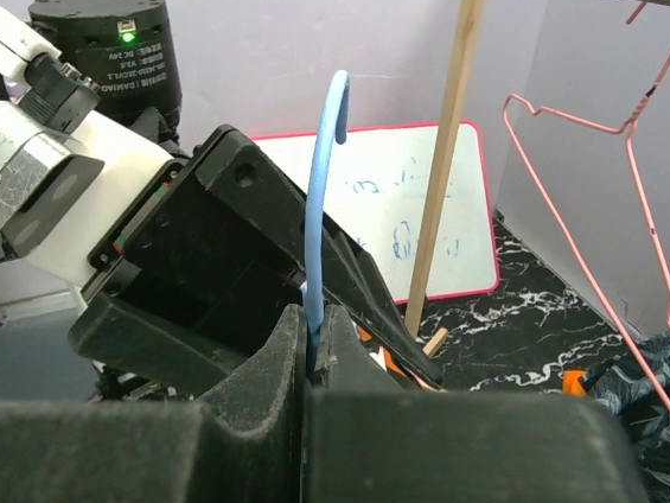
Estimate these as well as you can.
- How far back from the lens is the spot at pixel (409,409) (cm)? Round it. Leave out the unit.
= 3
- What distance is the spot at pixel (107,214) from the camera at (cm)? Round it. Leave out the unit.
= 19
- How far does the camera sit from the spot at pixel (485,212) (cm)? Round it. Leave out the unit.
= 88
